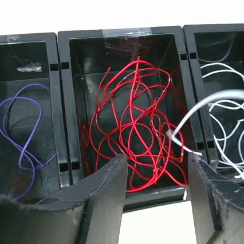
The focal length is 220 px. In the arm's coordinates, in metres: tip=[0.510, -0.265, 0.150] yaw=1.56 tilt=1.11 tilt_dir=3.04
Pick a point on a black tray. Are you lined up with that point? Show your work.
Black tray: pixel (70, 107)
Going straight down, the gripper lands at: (139, 169)
Error right in the picture ≈ -0.068 m
Error up in the picture ≈ 0.047 m
Picture right, in the arm's axes = (cos(yaw), sin(yaw)) = (cos(1.56), sin(1.56)) = (0.011, 1.000)
Picture up, in the arm's axes = (-sin(yaw), cos(yaw)) = (-1.000, 0.011)
Move = error right * picture right + error up * picture up = -0.068 * (0.011, 1.000) + 0.047 * (-1.000, 0.011) = (-0.048, -0.067) m
New position = tip + move = (0.510, -0.265) + (-0.048, -0.067) = (0.462, -0.332) m
Length of the move = sqrt((-0.048)^2 + (-0.067)^2) = 0.082 m
Lined up (within 0.02 m)? 0.082 >= 0.02, so no
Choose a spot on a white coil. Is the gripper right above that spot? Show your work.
White coil: pixel (238, 136)
Going straight down, the gripper lands at: (139, 169)
Error right in the picture ≈ 0.131 m
Error up in the picture ≈ 0.044 m
Picture right, in the arm's axes = (cos(yaw), sin(yaw)) = (cos(1.56), sin(1.56)) = (0.011, 1.000)
Picture up, in the arm's axes = (-sin(yaw), cos(yaw)) = (-1.000, 0.011)
Move = error right * picture right + error up * picture up = 0.131 * (0.011, 1.000) + 0.044 * (-1.000, 0.011) = (-0.043, 0.131) m
New position = tip + move = (0.510, -0.265) + (-0.043, 0.131) = (0.467, -0.134) m
Length of the move = sqrt((-0.043)^2 + 0.131^2) = 0.138 m
Lined up (within 0.02 m)? 0.138 >= 0.02, so no
